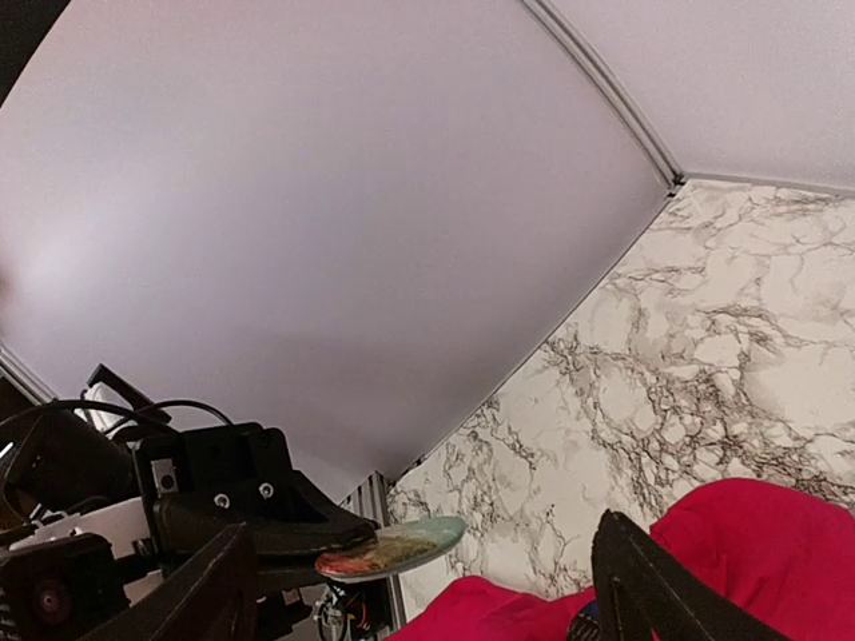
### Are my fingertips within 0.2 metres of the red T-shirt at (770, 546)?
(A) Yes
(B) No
B

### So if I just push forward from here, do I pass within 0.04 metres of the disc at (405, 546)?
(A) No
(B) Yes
B

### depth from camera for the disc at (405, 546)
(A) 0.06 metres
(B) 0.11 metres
B

